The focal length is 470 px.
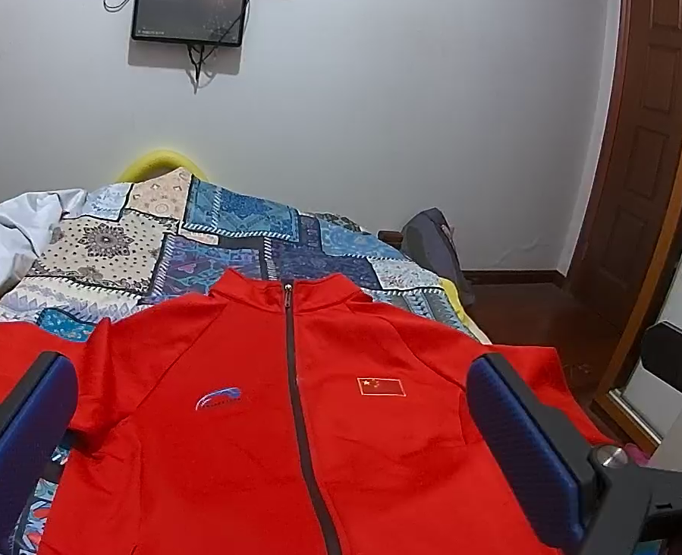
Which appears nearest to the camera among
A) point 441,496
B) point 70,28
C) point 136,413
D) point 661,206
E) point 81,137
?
point 441,496

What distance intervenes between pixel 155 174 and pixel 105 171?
0.207 m

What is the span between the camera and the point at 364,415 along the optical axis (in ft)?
1.774

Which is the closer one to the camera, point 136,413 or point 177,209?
point 136,413

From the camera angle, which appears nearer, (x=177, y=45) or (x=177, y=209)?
(x=177, y=209)

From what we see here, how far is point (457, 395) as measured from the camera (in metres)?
0.588

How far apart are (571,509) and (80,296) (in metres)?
0.762

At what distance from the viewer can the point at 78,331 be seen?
1.988ft

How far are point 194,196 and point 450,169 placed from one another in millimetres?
1377

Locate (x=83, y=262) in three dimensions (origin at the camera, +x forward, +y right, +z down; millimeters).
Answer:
(749, -462, -19)

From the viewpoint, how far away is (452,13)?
173.5cm

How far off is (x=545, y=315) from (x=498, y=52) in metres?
1.277

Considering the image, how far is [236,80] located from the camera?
5.302 ft

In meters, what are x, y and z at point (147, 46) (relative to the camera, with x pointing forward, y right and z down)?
(1.455, -0.696, -0.845)

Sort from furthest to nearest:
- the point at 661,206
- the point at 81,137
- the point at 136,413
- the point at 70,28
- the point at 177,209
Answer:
the point at 661,206 > the point at 81,137 > the point at 70,28 > the point at 177,209 > the point at 136,413

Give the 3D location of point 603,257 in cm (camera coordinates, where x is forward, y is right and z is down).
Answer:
(221.8, 141.6, -6.4)

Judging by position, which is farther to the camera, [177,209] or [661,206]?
[661,206]

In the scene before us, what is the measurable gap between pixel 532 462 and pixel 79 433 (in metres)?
0.516

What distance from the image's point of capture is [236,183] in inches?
70.91

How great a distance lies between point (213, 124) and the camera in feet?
5.473

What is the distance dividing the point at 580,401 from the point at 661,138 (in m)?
1.295

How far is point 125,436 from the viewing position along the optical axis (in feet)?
1.616

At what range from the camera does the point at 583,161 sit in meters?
2.306
